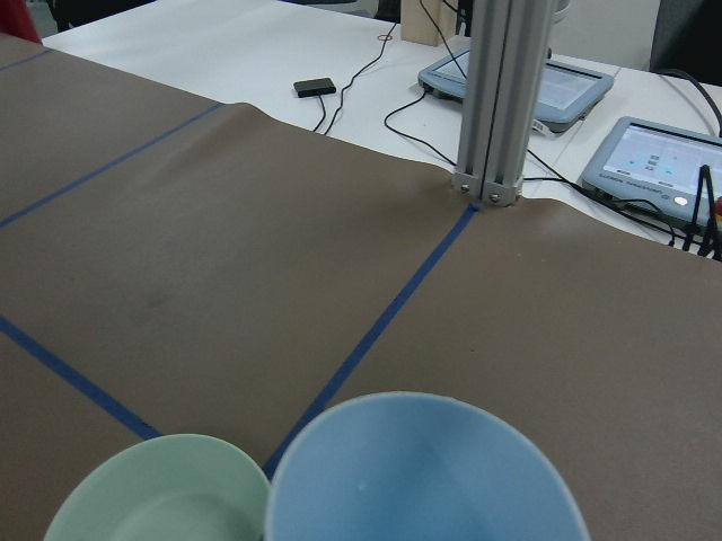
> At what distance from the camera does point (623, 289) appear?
45.0 cm
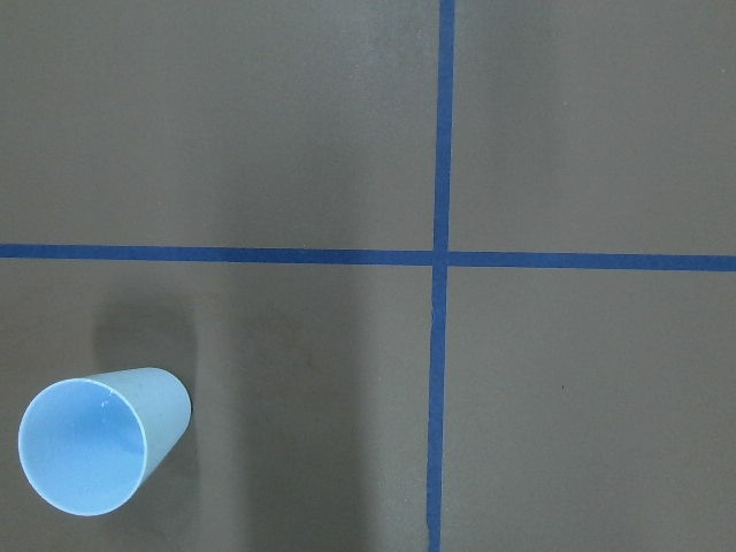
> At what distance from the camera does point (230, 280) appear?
36.9 cm
